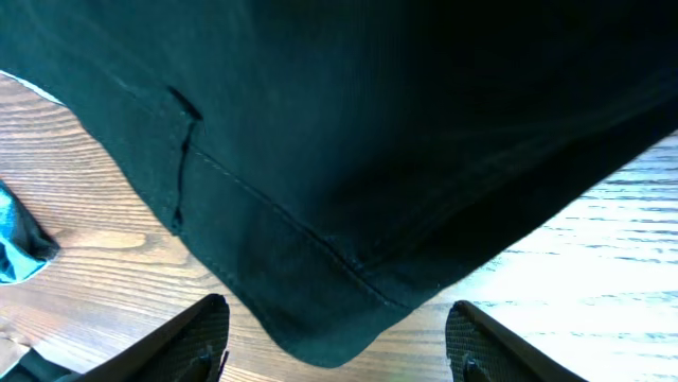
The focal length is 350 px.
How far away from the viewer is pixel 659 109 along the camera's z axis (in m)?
0.073

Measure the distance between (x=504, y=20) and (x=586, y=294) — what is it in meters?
0.086

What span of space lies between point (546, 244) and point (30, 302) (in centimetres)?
50.6

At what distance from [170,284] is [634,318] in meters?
0.228

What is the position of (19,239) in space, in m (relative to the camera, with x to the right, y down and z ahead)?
(-0.220, 0.033, 0.234)

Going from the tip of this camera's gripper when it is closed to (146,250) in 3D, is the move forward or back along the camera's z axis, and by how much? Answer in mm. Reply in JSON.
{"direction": "forward", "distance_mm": 109}

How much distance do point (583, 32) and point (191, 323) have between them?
0.105 metres

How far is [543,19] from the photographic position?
7.4 cm

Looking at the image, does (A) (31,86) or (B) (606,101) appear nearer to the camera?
(B) (606,101)

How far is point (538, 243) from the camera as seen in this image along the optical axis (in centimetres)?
10.3

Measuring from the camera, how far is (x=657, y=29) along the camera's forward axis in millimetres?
68

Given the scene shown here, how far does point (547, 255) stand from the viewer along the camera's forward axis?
4.08 inches

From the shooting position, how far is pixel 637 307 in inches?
3.99

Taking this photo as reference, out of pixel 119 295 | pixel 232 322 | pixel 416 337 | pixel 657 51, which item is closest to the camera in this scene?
pixel 657 51

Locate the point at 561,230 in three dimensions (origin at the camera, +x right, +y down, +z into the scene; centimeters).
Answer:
(6.4, 1.1, 9.8)

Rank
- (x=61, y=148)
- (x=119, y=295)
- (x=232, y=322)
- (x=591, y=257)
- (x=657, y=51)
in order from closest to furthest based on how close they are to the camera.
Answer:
(x=657, y=51) < (x=591, y=257) < (x=61, y=148) < (x=232, y=322) < (x=119, y=295)

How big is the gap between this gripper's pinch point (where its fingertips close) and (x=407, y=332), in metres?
0.068

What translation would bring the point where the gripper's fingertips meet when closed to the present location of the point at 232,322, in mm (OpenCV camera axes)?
(-65, 46, 115)

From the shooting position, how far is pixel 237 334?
21.7 centimetres

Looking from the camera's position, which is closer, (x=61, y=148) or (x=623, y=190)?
(x=623, y=190)

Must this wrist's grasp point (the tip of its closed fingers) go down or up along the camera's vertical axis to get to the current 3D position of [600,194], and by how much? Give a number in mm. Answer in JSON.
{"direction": "up", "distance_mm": 33}

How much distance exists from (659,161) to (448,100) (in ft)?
0.166

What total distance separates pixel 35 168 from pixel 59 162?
3.0 centimetres

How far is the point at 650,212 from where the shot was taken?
86mm

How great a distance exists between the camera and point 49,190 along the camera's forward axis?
0.211 metres

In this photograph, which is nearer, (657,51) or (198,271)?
(657,51)

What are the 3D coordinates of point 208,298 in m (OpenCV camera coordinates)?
(-0.034, 0.027, 0.087)
